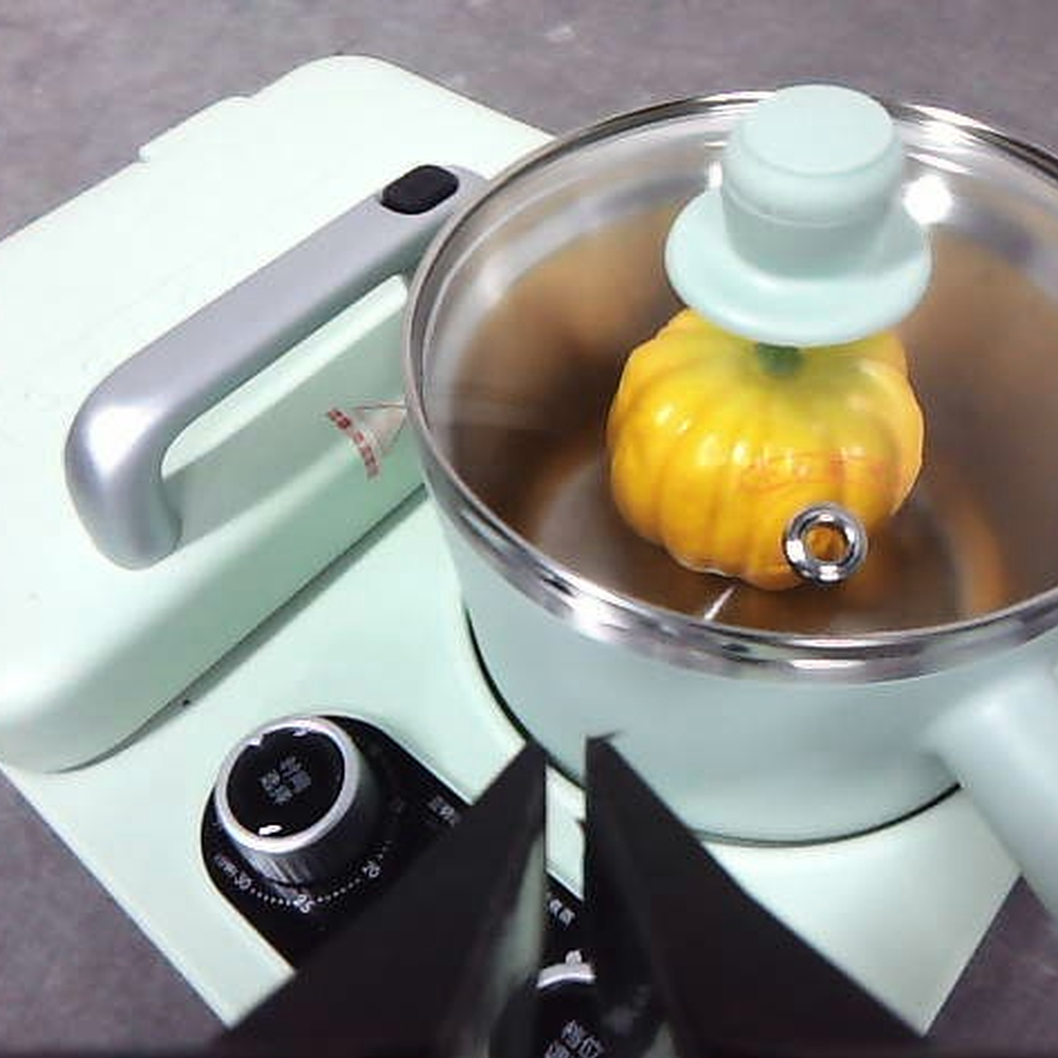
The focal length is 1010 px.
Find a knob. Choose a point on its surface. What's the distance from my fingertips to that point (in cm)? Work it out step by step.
Where the fingertips would meet: at (569, 775), depth ≈ 12.3 cm
Knob: at (298, 792), depth ≈ 22.7 cm
Ahead = object depth − fingertip depth = 22.7 − 12.3 = 10.4 cm
Right of the fingertips ≈ -6.0 cm
Down from the fingertips ≈ 2.9 cm
Total distance = √(ahead² + right² + down²) = √(10.4² + (-6.0)² + 2.9²) = 12.4 cm
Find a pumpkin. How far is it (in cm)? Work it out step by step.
Location: (734, 435)
Edge pixels: (606, 434), (917, 472)
Apparent size = √((917 − 606)² + (472 − 434)²) = 313 px
True size ≈ 8.0 cm
Distance = focal length × true size ÷ apparent size = 1010 × 8.0 ÷ 313 = 25.8 cm
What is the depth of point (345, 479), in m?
0.274
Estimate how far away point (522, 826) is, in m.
0.098
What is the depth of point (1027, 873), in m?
0.178
